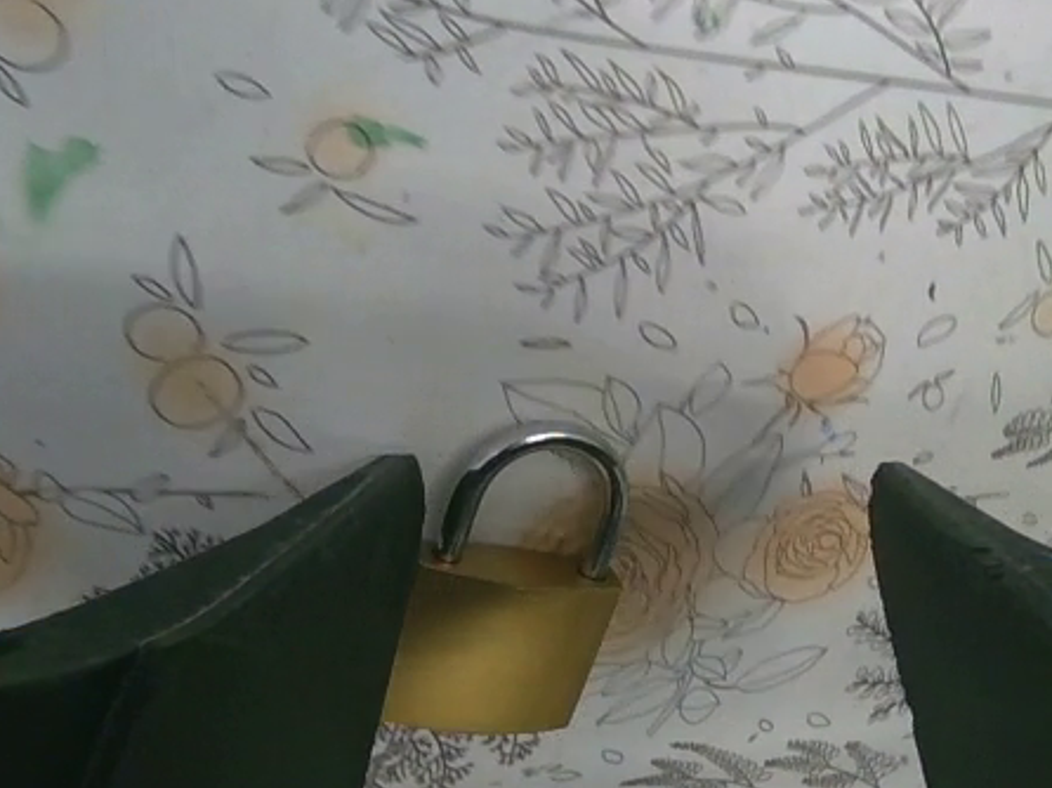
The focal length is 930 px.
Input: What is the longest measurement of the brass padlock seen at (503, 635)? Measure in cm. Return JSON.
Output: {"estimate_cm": 5.7}
